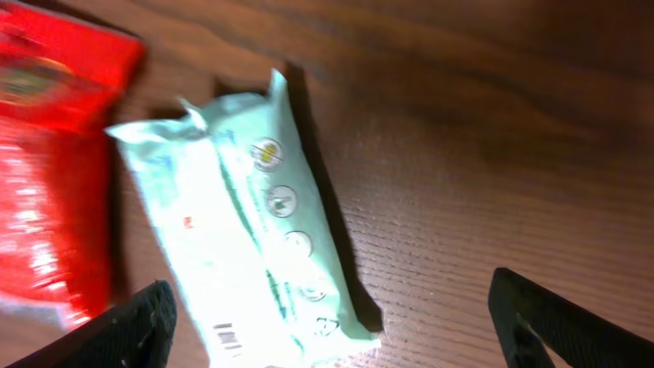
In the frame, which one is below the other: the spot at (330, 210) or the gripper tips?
the gripper tips
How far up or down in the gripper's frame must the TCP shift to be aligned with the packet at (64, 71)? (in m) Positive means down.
-0.06
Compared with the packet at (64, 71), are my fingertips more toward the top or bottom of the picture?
bottom
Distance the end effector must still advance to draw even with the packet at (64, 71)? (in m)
0.08
